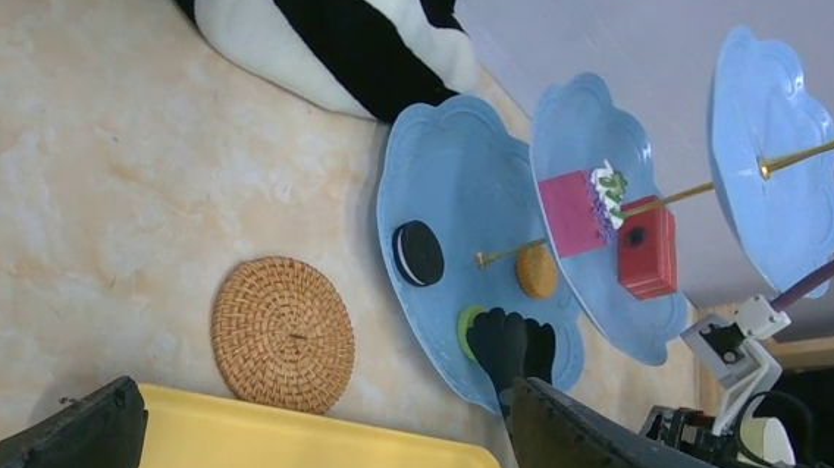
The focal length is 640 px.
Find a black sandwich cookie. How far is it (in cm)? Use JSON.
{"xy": [417, 253], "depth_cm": 44.3}
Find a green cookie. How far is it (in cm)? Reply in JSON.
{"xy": [463, 327], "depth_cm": 47.0}
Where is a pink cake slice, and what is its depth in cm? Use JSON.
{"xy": [574, 209], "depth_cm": 36.3}
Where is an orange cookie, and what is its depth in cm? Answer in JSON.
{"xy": [536, 269], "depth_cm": 52.5}
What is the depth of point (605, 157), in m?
0.43
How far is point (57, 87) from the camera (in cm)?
31.4
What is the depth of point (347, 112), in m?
0.44
